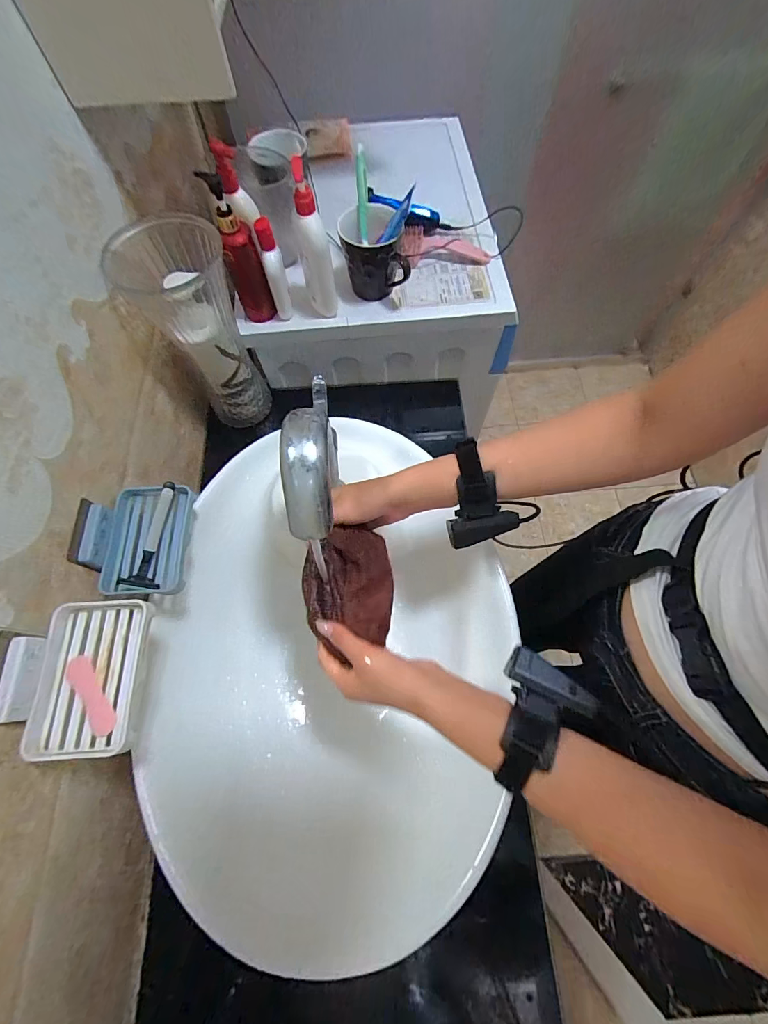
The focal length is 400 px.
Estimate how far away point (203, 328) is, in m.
0.54
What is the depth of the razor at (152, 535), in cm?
43.9
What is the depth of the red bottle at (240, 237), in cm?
57.7
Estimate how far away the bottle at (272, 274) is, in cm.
59.0
